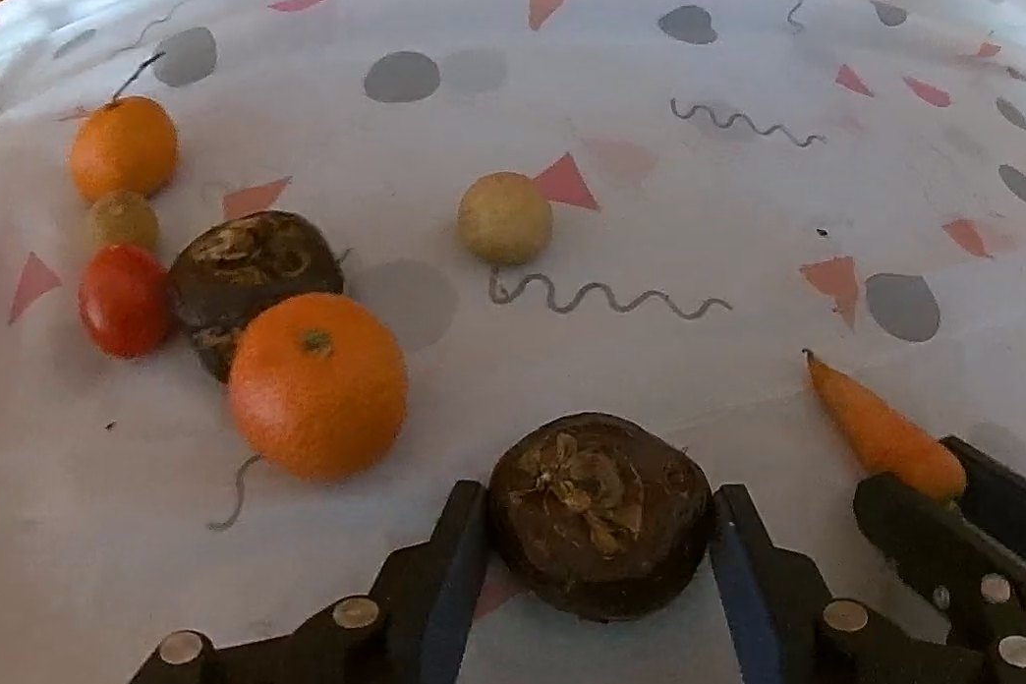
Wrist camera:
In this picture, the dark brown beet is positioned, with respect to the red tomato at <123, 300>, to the right.
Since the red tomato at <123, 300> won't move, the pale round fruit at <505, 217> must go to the left in the image to meet it.
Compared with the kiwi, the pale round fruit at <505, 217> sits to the right in the photo.
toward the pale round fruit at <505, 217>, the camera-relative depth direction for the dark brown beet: farther
